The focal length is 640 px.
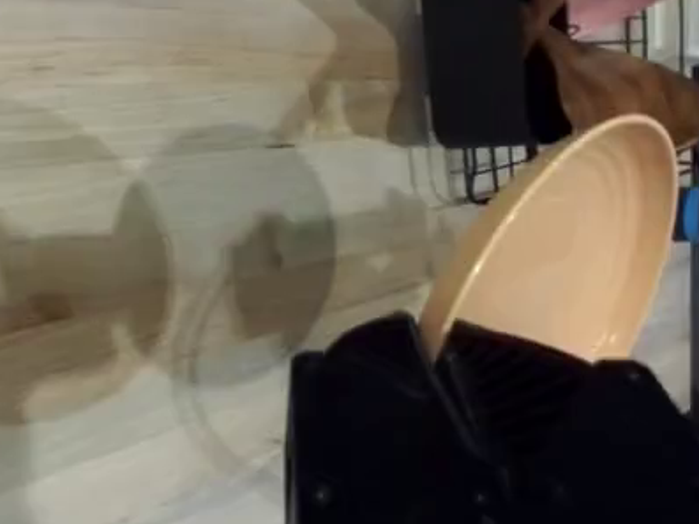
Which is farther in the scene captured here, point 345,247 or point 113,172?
point 345,247

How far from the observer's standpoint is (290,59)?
478 millimetres

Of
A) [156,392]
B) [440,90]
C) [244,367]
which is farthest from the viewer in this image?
[440,90]

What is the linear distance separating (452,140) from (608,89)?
0.440ft

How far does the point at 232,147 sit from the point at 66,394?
0.20m

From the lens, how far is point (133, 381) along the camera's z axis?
0.40m

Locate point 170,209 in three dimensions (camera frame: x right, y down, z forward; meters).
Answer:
(-0.119, -0.035, 0.417)

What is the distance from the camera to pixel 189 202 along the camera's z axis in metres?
0.43

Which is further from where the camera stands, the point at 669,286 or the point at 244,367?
the point at 669,286

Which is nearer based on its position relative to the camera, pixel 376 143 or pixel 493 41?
pixel 493 41

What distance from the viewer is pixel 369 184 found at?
54.3 centimetres

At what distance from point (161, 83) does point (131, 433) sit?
22.9cm

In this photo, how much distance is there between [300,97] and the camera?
48.7 centimetres

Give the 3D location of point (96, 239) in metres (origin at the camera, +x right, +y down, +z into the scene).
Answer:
(-0.156, -0.014, 0.382)

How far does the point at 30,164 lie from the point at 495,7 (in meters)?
0.33

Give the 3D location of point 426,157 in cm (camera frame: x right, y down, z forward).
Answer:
(6.7, -9.3, 59.0)

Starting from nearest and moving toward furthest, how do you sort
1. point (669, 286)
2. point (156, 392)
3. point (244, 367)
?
point (156, 392), point (244, 367), point (669, 286)

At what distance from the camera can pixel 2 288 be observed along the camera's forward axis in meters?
0.35

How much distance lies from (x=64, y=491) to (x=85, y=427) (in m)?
0.04

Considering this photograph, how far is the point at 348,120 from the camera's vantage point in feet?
1.71

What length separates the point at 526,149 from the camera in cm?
68.0

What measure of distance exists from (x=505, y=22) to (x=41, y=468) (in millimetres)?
420

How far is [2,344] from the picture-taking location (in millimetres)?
347
